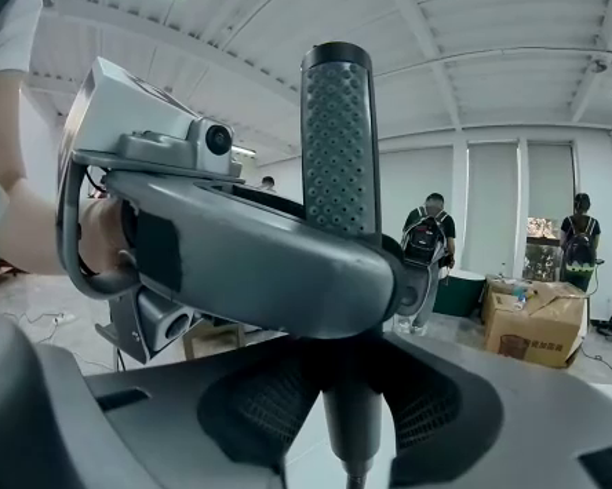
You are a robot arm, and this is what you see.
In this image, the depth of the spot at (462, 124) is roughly 265 cm.
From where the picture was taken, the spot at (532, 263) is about 224 cm away.
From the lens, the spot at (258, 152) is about 593 cm away.
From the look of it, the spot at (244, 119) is 430 cm from the camera.
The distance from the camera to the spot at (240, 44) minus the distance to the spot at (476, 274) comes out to -46 cm.
